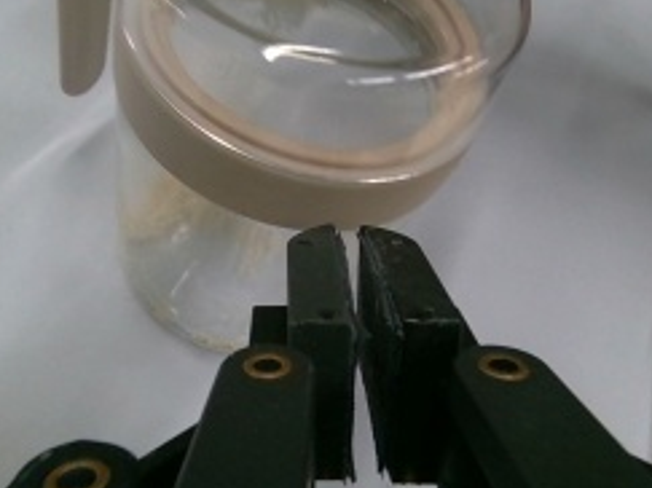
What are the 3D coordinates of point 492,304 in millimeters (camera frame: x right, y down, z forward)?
(61, 22, 218)

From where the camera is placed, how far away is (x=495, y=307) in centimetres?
21.8

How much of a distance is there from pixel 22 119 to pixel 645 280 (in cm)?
24.9

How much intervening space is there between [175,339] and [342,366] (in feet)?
0.352

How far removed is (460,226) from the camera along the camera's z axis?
0.761ft

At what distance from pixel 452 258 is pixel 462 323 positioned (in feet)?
0.477

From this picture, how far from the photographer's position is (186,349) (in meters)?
0.175

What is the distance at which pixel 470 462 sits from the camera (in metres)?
0.074

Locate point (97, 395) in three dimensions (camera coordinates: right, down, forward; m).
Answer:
(-0.065, 0.043, 0.160)

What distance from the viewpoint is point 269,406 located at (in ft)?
0.216

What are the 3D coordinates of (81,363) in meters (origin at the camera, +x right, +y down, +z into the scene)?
(-0.071, 0.035, 0.163)

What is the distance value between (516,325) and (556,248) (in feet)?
0.147

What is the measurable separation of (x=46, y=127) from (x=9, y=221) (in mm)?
39

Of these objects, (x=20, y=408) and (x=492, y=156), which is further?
(x=492, y=156)

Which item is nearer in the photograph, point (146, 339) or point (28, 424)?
point (28, 424)

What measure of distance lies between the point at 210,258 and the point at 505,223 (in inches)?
4.77

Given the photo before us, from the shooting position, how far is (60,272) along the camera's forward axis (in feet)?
0.572

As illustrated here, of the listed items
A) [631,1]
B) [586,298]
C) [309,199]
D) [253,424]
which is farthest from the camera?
[631,1]

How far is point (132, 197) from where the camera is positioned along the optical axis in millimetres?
194

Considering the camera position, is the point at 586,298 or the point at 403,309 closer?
the point at 403,309

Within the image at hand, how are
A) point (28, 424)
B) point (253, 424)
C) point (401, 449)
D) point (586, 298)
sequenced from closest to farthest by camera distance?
point (253, 424) → point (401, 449) → point (28, 424) → point (586, 298)

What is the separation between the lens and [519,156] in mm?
261

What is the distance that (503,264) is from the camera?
0.229 metres
